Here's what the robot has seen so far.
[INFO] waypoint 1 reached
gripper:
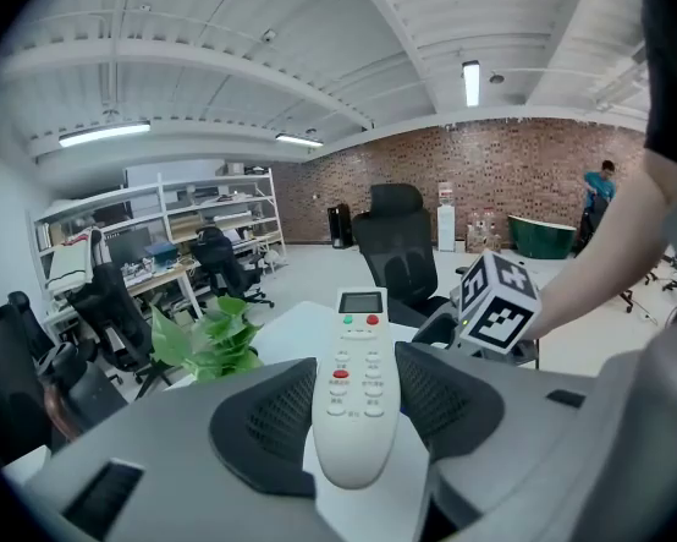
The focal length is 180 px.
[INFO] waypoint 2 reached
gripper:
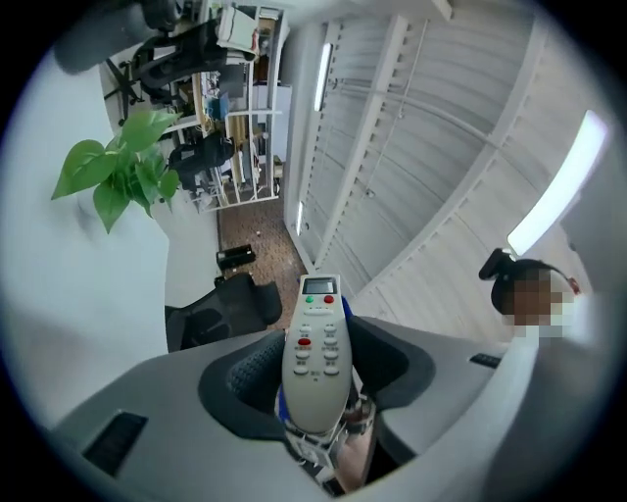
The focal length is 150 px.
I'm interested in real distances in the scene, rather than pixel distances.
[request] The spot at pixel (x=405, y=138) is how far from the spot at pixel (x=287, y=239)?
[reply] 4162 millimeters
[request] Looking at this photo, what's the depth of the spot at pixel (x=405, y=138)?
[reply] 1404 millimeters
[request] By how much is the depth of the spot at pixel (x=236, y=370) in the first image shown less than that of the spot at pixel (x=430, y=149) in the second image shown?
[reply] 940 millimeters
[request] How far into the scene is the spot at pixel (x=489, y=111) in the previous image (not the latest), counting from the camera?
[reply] 1993 millimeters
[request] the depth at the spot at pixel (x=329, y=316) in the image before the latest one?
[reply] 563 millimeters
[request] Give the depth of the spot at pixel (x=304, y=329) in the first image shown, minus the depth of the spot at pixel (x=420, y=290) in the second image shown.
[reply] -1253 millimeters
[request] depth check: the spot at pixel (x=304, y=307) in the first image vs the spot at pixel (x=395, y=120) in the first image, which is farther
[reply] The spot at pixel (x=395, y=120) in the first image
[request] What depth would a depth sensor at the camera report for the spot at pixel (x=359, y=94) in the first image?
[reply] 2229 millimeters
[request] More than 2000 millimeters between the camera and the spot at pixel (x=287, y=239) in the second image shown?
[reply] Yes
